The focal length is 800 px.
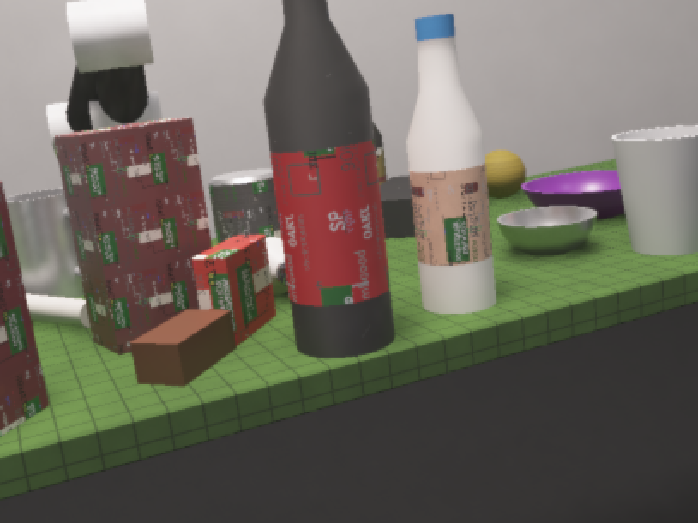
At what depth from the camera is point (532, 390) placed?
272.9cm

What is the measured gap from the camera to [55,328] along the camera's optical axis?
734mm

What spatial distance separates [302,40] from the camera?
54.0 cm

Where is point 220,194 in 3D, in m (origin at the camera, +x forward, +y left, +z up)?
(0.786, 0.128, 0.066)

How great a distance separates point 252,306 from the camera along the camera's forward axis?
0.653m

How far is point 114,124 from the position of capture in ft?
2.803

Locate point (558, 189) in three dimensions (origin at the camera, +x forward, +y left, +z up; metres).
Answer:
(1.002, -0.255, 0.089)

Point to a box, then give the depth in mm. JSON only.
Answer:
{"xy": [237, 283], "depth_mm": 628}

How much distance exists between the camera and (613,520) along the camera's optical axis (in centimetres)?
195.5

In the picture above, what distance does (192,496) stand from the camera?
2.250 metres

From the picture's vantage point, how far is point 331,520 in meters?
2.065

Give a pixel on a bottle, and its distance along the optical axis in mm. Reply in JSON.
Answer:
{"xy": [448, 180], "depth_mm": 622}

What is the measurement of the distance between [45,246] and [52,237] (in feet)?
0.037

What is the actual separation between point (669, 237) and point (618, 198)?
0.146 meters
